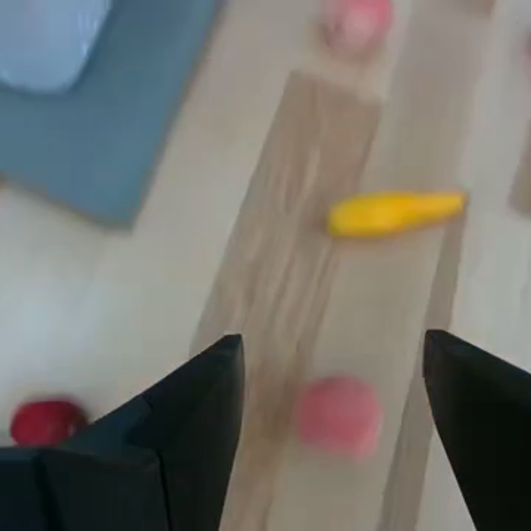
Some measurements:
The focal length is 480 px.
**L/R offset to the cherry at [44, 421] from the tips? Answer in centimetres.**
Something like 9.1 cm left.

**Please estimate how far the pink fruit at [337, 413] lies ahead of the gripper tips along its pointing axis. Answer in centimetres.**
4.9 cm ahead.

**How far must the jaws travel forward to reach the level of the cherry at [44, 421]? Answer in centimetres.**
Roughly 3.4 cm ahead of the tips.

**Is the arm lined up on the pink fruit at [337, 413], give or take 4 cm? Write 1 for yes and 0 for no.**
0

